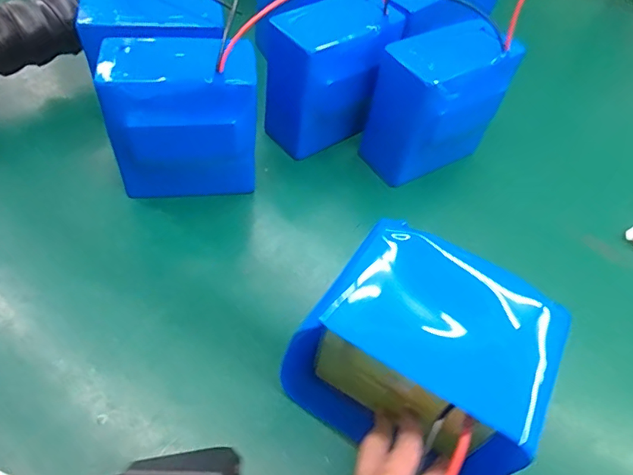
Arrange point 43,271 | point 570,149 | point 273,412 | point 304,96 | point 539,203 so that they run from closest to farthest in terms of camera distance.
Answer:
point 273,412 < point 43,271 < point 304,96 < point 539,203 < point 570,149

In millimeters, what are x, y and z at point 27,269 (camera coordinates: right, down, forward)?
(-278, 30, 444)

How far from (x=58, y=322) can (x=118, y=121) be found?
0.189 meters

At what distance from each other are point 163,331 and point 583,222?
1.601ft

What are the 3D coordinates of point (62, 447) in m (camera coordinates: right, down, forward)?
(-0.195, 0.161, 0.351)

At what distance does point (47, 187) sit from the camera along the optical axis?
50.7 cm

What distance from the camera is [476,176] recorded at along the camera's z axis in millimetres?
586

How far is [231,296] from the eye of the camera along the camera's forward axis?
0.457 metres

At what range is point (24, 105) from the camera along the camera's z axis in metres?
0.600

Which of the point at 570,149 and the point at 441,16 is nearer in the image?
the point at 441,16

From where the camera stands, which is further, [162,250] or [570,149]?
[570,149]

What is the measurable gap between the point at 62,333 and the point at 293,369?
207mm

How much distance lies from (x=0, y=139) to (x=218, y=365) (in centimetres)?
39.8

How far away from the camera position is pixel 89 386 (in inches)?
15.12

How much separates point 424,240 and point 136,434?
0.880ft

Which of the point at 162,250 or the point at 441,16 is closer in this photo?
the point at 162,250

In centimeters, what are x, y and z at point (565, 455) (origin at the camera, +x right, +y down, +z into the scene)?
(20.6, 18.1, 39.6)

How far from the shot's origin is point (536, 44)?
0.973 m

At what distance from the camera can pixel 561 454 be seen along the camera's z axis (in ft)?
1.300

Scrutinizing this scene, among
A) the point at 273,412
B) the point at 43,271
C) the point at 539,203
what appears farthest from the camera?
the point at 539,203

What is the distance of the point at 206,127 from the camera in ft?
1.458

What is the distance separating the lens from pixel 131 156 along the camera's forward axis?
18.10 inches

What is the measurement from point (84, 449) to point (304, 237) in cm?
28.4
